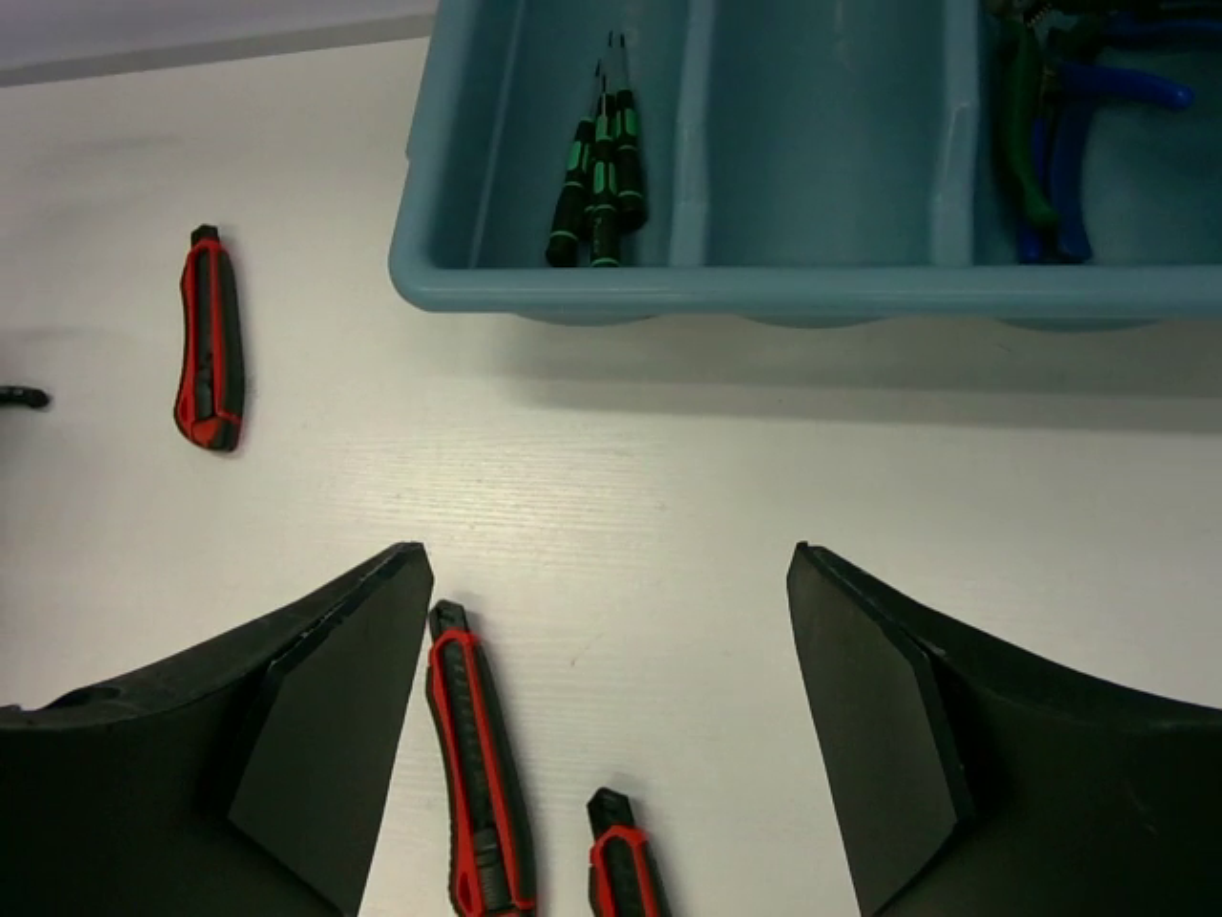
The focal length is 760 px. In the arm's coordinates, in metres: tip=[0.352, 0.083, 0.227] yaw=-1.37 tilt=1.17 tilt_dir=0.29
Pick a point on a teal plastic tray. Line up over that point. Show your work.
Teal plastic tray: pixel (816, 132)
Where the gripper would land: (709, 639)
Gap right in the image ≈ 0.071 m
Gap up in the image ≈ 0.268 m
Image right, in the arm's axes = (cos(yaw), sin(yaw)) = (cos(-1.37), sin(-1.37)) = (0.199, -0.980)
Image up, in the arm's axes = (-sin(yaw), cos(yaw)) = (0.980, 0.199)
Move = gap right × image right + gap up × image up = 0.071 × (0.199, -0.980) + 0.268 × (0.980, 0.199) = (0.277, -0.016) m
New position = tip + move = (0.352, 0.083) + (0.277, -0.016) = (0.629, 0.067) m
Distance to move = √(0.277² + (-0.016)²) = 0.277 m
Lined up before the move (within 0.02 m)? 0.277 ≥ 0.02, so no
